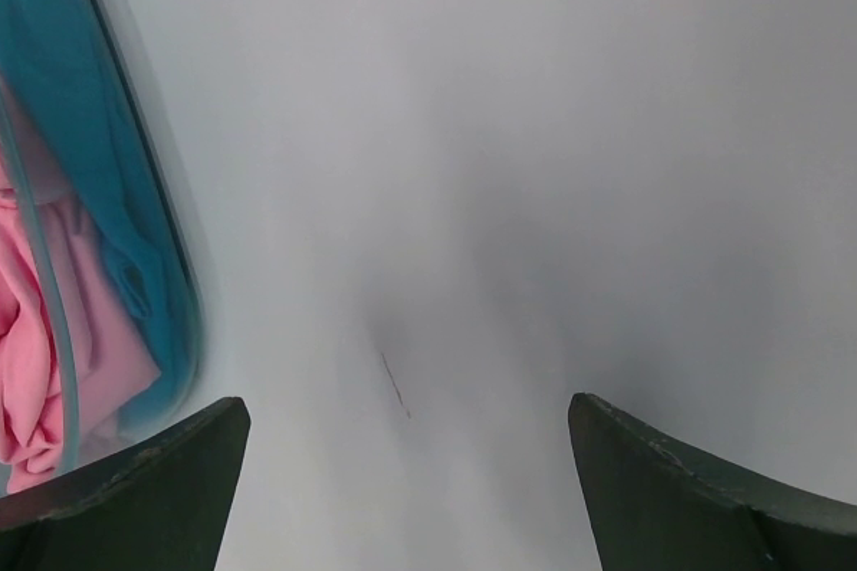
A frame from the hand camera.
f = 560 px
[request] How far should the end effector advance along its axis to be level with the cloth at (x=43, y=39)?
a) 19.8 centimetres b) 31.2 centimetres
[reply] a
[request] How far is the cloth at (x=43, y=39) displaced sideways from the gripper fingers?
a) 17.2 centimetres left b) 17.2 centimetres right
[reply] a
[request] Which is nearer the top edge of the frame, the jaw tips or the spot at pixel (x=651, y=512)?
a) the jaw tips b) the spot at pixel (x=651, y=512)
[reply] a
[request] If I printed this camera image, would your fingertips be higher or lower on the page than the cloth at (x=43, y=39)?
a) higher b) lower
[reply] b
